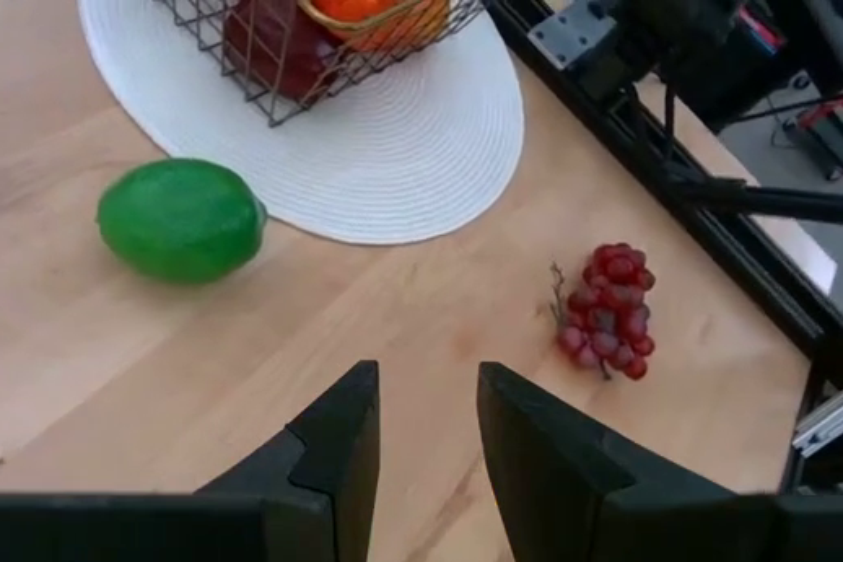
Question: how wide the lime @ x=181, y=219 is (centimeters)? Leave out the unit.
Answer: 8.3

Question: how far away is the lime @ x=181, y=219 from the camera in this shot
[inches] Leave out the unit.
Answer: 10.5

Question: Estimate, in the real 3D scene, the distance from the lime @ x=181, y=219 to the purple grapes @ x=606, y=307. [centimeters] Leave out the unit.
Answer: 30.2

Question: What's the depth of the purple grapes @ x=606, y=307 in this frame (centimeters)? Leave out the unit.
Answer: 39.3

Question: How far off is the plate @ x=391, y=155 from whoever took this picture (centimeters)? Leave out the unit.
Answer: 41.1

